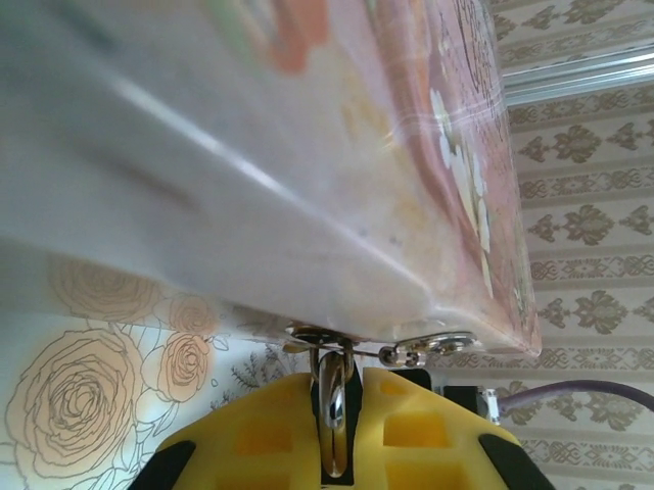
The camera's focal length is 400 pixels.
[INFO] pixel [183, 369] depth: 5.7 inches
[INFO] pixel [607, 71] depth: 25.8 inches
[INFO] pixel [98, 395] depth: 4.4 inches
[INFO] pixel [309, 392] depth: 3.2 inches
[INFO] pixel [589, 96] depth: 26.6 inches
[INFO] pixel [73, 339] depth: 4.2 inches
